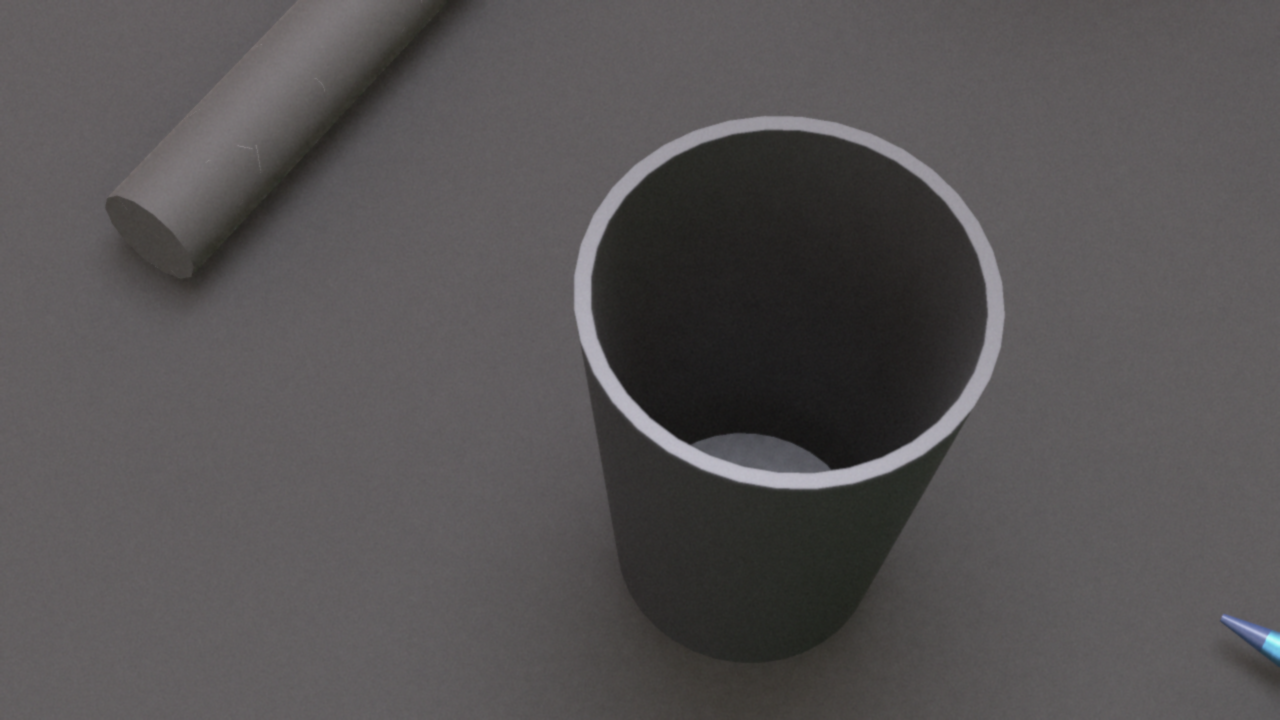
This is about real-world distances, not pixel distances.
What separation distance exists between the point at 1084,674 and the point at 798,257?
0.364 ft

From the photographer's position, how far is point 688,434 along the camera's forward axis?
63.0cm

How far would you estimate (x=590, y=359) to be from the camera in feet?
1.732

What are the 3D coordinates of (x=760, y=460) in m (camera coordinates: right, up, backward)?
(0.026, -0.022, -0.633)

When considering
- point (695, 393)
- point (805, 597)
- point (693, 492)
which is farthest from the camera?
point (695, 393)

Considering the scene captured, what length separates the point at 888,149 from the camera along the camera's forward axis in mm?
553

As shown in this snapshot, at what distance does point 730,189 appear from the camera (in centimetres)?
56.7

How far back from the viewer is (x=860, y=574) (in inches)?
22.83

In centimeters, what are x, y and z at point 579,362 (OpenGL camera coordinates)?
(-1.3, -0.1, -64.8)

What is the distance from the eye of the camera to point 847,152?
0.556 m

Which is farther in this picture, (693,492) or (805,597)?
(805,597)

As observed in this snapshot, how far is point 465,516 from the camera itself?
62.8 centimetres

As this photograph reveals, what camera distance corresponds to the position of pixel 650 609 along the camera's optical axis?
0.610 metres

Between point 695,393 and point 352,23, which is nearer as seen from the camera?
point 695,393

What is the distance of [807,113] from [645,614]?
0.134m

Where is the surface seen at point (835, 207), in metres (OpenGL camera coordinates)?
(0.038, 0.030, -0.570)

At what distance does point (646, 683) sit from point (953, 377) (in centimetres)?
10.1

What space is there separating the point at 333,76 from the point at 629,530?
0.140 meters

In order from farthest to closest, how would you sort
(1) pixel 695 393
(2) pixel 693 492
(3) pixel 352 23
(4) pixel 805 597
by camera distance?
1. (3) pixel 352 23
2. (1) pixel 695 393
3. (4) pixel 805 597
4. (2) pixel 693 492

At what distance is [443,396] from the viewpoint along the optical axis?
25.27 inches

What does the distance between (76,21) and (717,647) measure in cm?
21.7

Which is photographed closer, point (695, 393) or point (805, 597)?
point (805, 597)

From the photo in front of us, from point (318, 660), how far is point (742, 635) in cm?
8.9
